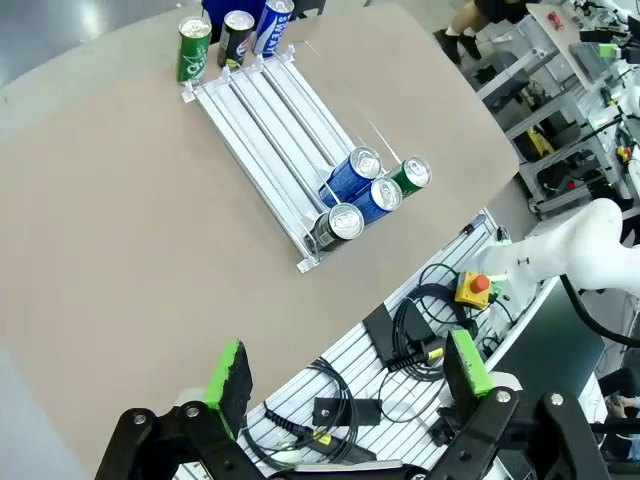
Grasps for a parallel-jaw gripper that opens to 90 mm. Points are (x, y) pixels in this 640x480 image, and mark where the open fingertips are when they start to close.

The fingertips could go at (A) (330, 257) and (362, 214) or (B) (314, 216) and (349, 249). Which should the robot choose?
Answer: B

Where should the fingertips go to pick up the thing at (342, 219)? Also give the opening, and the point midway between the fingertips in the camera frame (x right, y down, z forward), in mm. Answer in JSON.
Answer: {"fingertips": [[316, 207], [354, 249]], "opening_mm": 82, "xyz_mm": [23, -23, 520]}

